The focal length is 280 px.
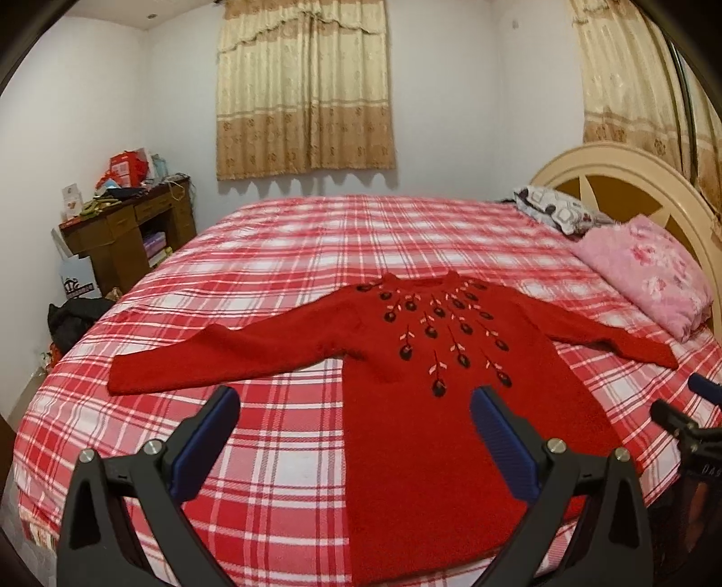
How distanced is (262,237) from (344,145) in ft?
5.09

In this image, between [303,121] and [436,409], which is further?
[303,121]

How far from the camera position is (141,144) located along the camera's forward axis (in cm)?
177.3

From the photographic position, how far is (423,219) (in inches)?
40.26

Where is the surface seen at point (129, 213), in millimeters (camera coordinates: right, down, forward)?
(-1494, -628, 1309)

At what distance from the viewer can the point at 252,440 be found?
0.28m

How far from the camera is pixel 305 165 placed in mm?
1992

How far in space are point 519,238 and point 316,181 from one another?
179.0cm

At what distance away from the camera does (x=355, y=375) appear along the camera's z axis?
1.154 ft

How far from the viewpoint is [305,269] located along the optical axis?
64.0cm

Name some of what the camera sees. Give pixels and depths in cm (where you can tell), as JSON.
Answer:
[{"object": "red plaid bed", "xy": [280, 456], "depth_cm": 26.2}, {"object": "pink floral pillow", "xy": [645, 276]}, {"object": "small red knitted sweater", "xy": [429, 375], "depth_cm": 35.0}, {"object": "cluttered wooden desk", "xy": [127, 226], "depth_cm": 131.0}, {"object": "patterned pillow", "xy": [555, 210], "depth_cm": 98.3}, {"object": "cream headboard", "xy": [632, 181]}]

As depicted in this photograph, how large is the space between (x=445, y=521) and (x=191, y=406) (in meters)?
0.33

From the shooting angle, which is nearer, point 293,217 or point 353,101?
point 293,217

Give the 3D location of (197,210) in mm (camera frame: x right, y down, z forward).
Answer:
(-1489, -930, 2221)

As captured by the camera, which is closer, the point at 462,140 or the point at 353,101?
the point at 353,101

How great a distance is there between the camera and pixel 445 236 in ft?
2.75

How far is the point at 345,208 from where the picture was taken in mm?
1169

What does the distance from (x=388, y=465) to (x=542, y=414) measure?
0.21 m
